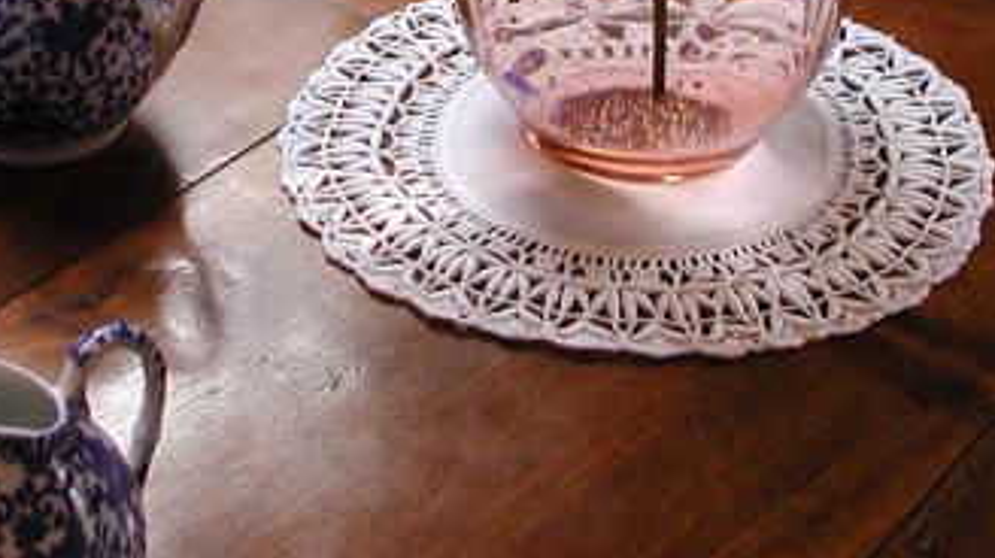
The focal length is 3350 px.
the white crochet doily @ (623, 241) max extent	25.1 cm
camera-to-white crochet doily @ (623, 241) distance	119.6 cm
